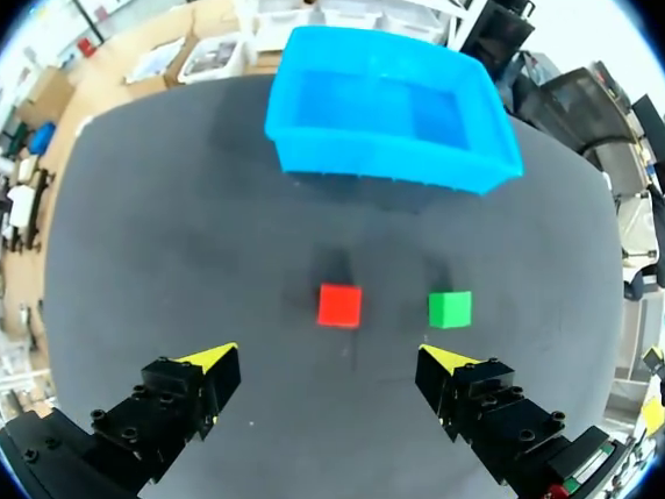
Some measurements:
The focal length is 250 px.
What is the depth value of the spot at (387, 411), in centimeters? The distance between the lens and the spot at (387, 411) is 19.4 centimeters.
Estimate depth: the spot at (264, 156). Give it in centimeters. Measured from the camera, the spot at (264, 156) is 22.7 centimeters away.
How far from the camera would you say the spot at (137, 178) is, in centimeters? In camera coordinates, the spot at (137, 178) has a depth of 20.9 centimeters.
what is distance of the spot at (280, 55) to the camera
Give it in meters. From the viewpoint of this photo, the spot at (280, 55) is 1.052 meters away.
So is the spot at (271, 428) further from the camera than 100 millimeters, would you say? Yes
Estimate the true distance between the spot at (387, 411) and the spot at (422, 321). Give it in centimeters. The segment joining the spot at (387, 411) and the spot at (422, 321) has a length of 9.4 centimeters.
